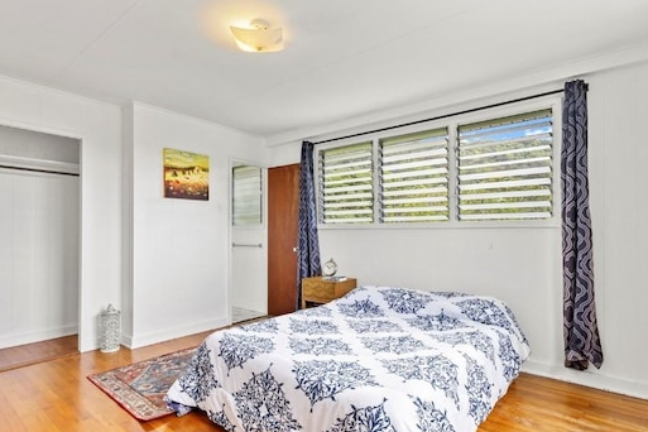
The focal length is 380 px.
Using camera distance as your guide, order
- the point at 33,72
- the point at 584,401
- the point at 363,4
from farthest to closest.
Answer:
the point at 33,72 > the point at 584,401 > the point at 363,4

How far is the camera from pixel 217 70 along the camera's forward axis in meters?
3.03

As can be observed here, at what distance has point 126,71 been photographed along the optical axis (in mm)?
3047

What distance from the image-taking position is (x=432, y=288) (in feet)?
11.9

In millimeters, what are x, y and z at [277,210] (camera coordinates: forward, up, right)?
(5055, 67, -629)

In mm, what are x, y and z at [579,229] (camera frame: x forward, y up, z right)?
(2860, -105, 1914)

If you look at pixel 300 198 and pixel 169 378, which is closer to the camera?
pixel 169 378

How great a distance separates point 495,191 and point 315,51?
194 centimetres

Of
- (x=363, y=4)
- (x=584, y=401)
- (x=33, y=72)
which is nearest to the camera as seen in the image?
(x=363, y=4)

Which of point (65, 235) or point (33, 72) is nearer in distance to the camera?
point (33, 72)

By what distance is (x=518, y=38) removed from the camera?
257 cm

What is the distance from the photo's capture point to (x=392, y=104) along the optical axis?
382 cm

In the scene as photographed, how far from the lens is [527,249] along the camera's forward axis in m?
3.17

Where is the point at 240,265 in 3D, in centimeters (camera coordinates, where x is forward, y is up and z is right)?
(556, -75, -124)

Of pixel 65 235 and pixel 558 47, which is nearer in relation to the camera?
pixel 558 47

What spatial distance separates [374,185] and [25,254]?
3.74 metres

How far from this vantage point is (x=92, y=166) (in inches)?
146

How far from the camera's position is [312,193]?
464 cm

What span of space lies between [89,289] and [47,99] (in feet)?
5.88

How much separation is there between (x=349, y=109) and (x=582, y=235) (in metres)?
2.38

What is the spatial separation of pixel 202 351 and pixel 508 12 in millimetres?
2767

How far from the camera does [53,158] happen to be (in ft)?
13.0

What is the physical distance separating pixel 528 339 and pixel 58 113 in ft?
15.1
